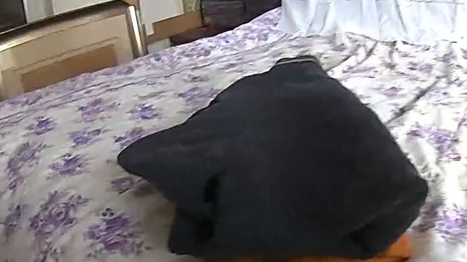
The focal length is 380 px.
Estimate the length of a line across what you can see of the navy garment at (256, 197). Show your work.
Real span ≈ 16.9 cm
Edge pixels: (170, 249), (382, 123)
Span in pixels = √((382 - 170)² + (249 - 123)²) = 247 px
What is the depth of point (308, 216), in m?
0.218
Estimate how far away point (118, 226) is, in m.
0.314
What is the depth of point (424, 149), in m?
0.417
